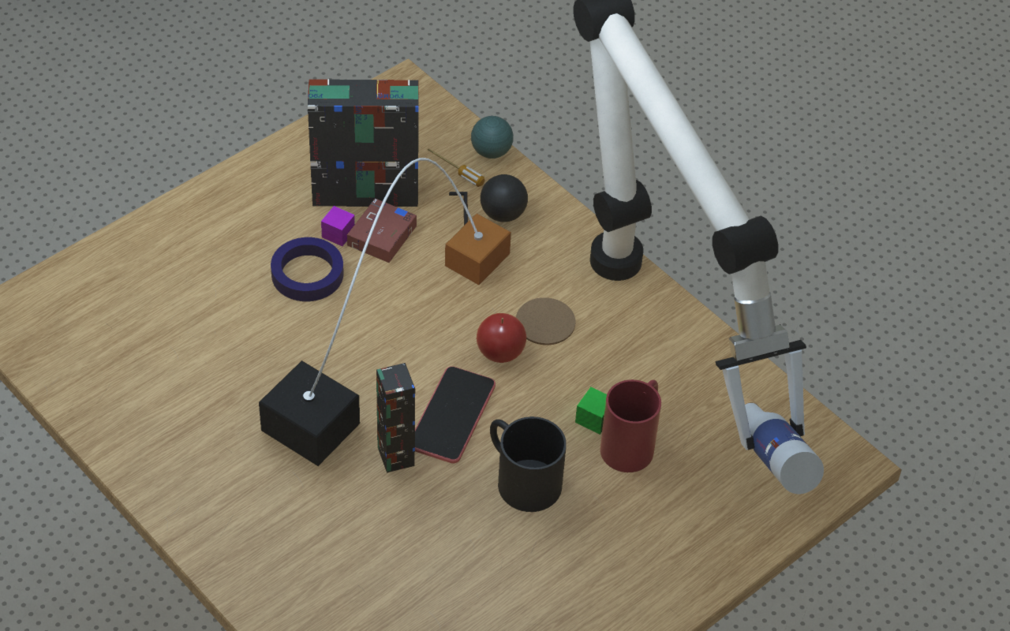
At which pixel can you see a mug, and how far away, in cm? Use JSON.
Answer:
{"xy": [529, 462], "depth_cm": 284.5}

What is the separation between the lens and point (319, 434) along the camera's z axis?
2784 mm

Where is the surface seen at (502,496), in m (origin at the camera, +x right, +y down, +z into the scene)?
(-0.004, 0.247, 2.807)

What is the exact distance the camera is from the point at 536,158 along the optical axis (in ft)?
14.062

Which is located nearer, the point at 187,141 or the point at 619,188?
the point at 619,188

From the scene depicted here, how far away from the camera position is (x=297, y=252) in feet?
10.075

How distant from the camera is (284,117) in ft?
14.228

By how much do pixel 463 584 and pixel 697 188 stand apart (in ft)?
1.989

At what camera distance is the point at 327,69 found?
443.9 centimetres

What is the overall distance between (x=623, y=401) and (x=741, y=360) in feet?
0.641

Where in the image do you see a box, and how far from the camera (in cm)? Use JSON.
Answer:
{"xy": [395, 417], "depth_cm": 274.0}

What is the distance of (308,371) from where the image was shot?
2.851 metres

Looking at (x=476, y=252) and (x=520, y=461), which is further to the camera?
(x=476, y=252)

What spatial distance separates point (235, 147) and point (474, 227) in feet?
4.448

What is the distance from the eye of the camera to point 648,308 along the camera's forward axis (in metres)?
3.040

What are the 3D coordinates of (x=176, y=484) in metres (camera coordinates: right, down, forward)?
(-0.448, 0.230, 2.803)

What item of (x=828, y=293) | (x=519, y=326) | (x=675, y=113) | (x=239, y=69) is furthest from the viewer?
(x=239, y=69)

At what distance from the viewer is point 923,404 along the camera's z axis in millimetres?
3902

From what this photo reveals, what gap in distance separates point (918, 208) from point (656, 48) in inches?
27.40
